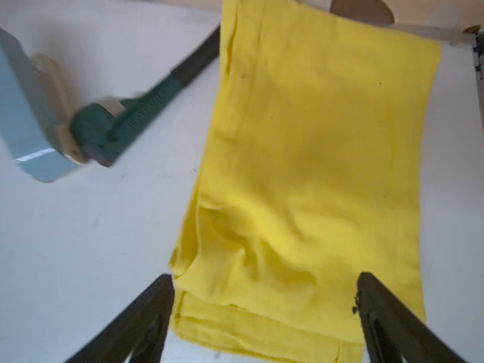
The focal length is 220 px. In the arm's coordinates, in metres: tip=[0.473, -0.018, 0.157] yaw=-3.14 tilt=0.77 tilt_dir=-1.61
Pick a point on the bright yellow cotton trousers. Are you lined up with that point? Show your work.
Bright yellow cotton trousers: at (302, 215)
Where the gripper would land, going straight down: (255, 260)
Gap right in the image ~ 0.043 m
Gap up in the image ~ 0.040 m
Image right, in the arm's axes = (cos(yaw), sin(yaw)) = (cos(-3.14), sin(-3.14)) = (-1.000, -0.002)
Image up, in the arm's axes = (-sin(yaw), cos(yaw)) = (0.002, -1.000)
Move = gap right * image right + gap up * image up = 0.043 * (-1.000, -0.002) + 0.040 * (0.002, -1.000) = (-0.043, -0.040) m
Goal = tip + move = (0.473, -0.018) + (-0.043, -0.040) = (0.430, -0.058) m
Distance to move = sqrt((-0.043)**2 + (-0.040)**2) = 0.059 m
Lined up (within 0.02 m)? 0.059 >= 0.02, so no
